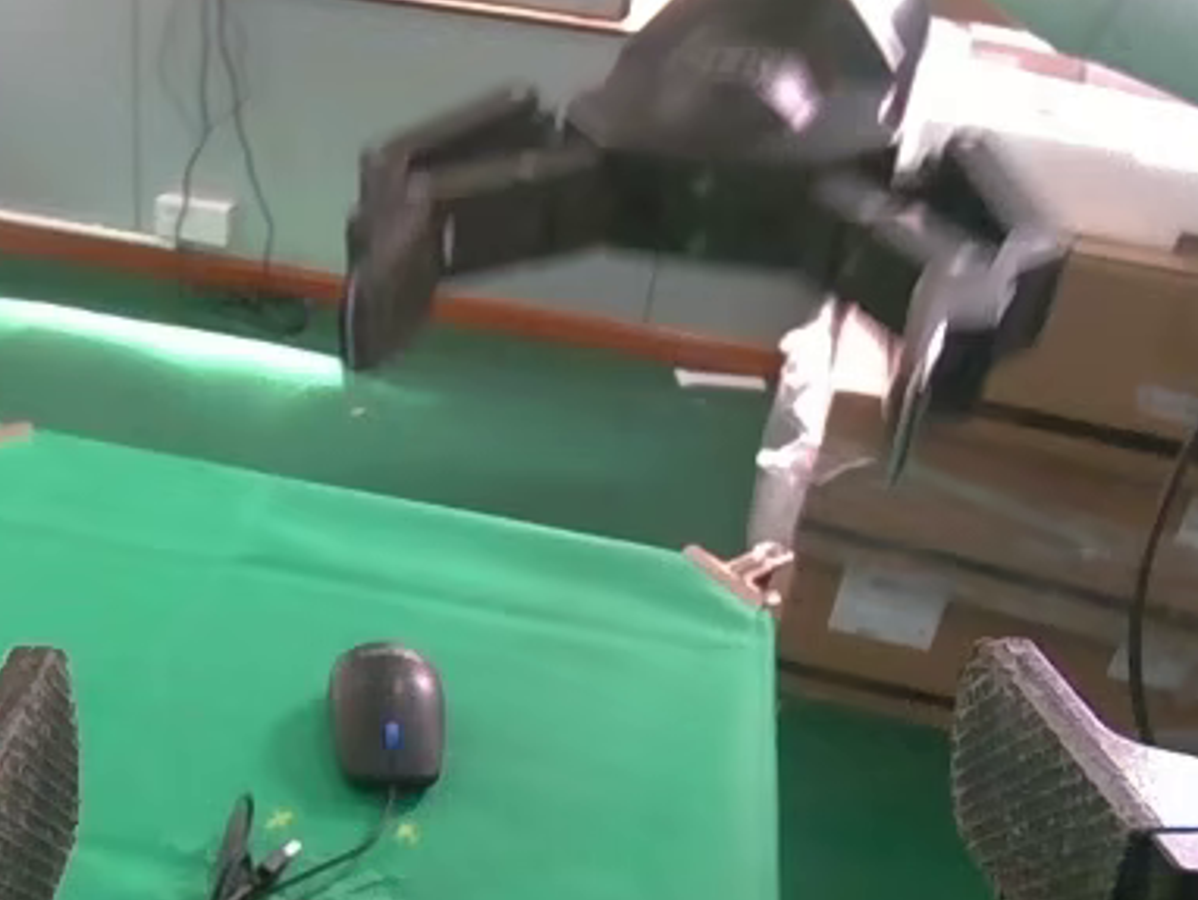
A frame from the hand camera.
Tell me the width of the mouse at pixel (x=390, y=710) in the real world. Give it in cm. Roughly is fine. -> approx. 5cm
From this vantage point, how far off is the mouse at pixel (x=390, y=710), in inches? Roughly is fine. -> approx. 22in
